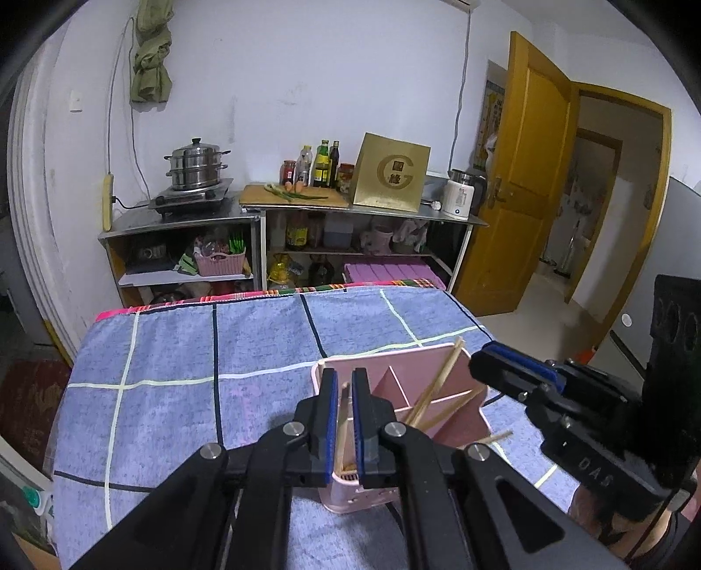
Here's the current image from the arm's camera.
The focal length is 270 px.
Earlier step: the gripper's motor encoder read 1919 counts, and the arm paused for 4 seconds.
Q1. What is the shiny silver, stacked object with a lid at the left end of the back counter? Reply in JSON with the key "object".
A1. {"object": "steamer pot"}

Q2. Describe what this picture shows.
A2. A black gripper reaches toward a pink divided holder with wooden utensils on a blue cloth-covered table, with a kitchen counter and an open wooden door behind.

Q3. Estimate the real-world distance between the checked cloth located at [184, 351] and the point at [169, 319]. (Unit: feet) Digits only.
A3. 0.3

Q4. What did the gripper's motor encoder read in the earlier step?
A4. 1919 counts

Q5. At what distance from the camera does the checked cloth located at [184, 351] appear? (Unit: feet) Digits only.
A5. 1.2

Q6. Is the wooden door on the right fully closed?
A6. No, it is open.

